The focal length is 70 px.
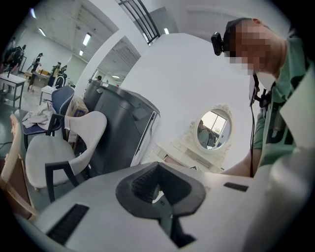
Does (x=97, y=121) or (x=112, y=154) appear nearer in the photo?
(x=97, y=121)

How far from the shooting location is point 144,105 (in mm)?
571

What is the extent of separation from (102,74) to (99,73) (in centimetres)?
24.6

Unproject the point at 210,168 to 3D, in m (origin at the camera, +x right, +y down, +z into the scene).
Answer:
(0.656, 0.536, 0.742)

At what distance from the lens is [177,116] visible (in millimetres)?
1093

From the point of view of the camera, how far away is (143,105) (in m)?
0.566

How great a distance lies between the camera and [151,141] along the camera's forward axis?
1.210 meters

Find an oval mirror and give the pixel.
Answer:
[214,129]

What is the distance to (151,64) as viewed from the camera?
1502 millimetres

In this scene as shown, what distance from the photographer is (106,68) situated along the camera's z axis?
393.0 cm

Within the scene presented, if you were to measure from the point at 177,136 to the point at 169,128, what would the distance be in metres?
0.173

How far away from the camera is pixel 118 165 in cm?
61.6

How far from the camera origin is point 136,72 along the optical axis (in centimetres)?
166.3

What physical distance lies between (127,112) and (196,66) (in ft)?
4.864

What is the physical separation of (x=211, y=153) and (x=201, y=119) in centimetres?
49.3

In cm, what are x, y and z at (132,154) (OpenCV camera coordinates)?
(-26.5, 30.0, 73.2)

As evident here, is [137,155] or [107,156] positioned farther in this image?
[137,155]

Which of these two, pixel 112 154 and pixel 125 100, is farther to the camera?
pixel 112 154
